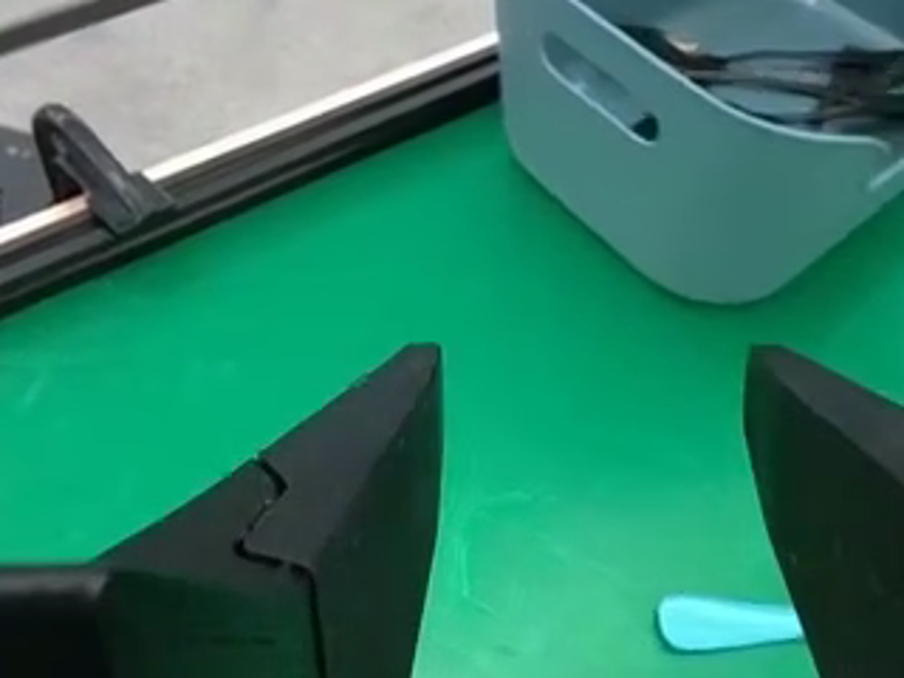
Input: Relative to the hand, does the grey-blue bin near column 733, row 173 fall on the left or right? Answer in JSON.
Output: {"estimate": "right"}
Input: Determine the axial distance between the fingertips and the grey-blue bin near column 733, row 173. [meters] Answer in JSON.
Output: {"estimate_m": 0.203}
